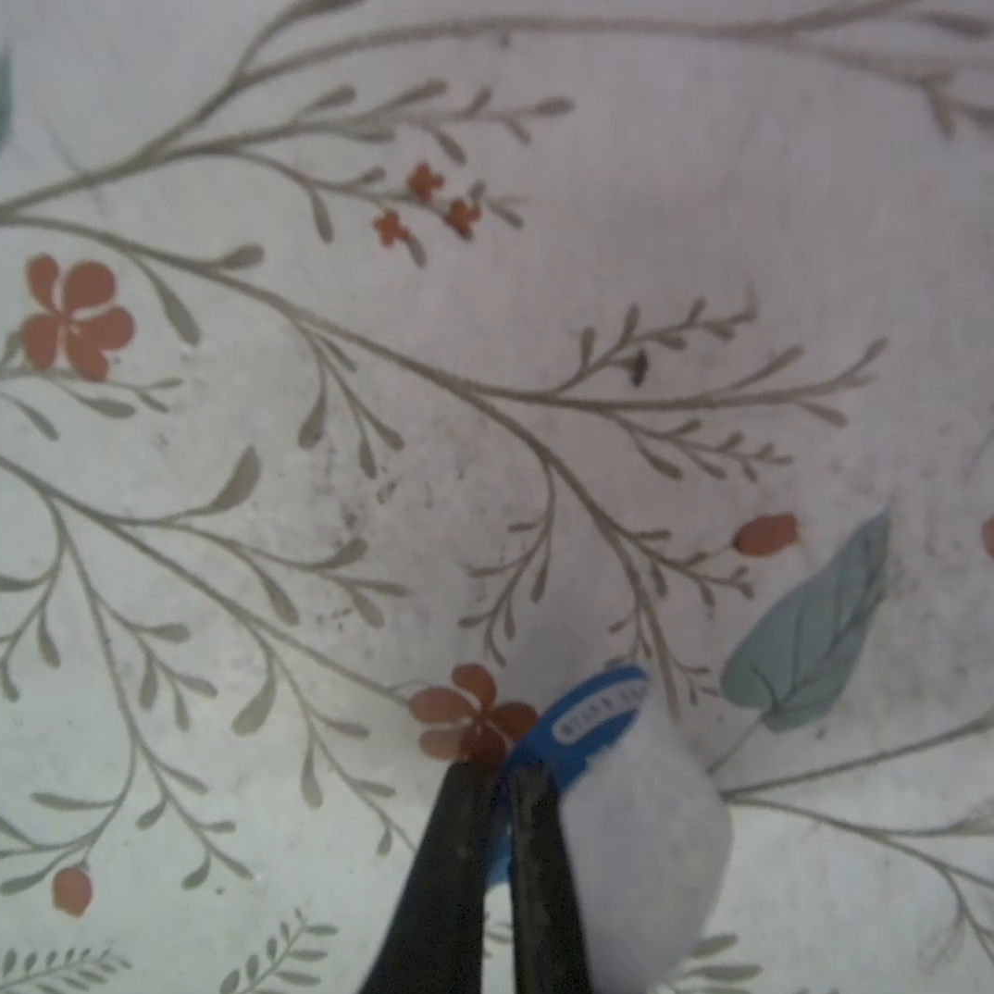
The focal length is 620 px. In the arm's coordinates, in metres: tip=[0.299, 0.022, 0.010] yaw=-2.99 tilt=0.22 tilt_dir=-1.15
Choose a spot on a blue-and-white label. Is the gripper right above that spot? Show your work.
Blue-and-white label: at (616, 798)
Where the gripper would land: (501, 801)
Gap right in the image ≈ 0.017 m
Gap up in the image ≈ 0.005 m
Image right, in the arm's axes = (cos(yaw), sin(yaw)) = (cos(-2.99), sin(-2.99)) = (-0.989, -0.151)
Image up, in the arm's axes = (-sin(yaw), cos(yaw)) = (0.151, -0.989)
Move = gap right * image right + gap up * image up = 0.017 * (-0.989, -0.151) + 0.005 * (0.151, -0.989) = (-0.016, -0.008) m
New position = tip + move = (0.299, 0.022) + (-0.016, -0.008) = (0.283, 0.014) m
Distance to move = sqrt((-0.016)^2 + (-0.008)^2) = 0.018 m
Lined up (within 0.02 m)? 0.018 < 0.02, so yes
